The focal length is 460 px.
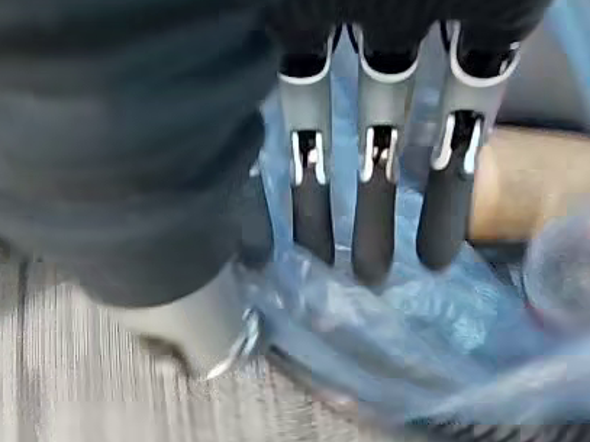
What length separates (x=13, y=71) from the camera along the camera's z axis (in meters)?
0.063

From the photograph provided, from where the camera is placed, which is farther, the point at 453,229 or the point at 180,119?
the point at 453,229

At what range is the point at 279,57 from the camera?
80mm

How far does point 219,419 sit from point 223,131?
325 millimetres

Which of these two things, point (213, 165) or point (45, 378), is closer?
point (213, 165)

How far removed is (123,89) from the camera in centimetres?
6.9

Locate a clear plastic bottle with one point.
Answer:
[587,271]

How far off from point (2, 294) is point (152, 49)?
1.719 ft

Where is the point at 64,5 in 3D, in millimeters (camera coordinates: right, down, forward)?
(-33, -31, 69)

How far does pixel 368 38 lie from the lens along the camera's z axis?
7.2cm

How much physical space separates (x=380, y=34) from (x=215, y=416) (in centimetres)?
35.0

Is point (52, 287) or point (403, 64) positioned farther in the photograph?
point (52, 287)

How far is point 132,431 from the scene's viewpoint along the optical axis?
14.94 inches

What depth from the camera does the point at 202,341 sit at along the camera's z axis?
0.183 meters

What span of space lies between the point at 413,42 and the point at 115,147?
0.052 m

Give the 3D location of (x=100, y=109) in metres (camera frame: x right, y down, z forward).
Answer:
(-0.030, -0.017, 0.071)

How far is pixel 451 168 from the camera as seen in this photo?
0.483 feet

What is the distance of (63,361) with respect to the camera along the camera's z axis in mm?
429
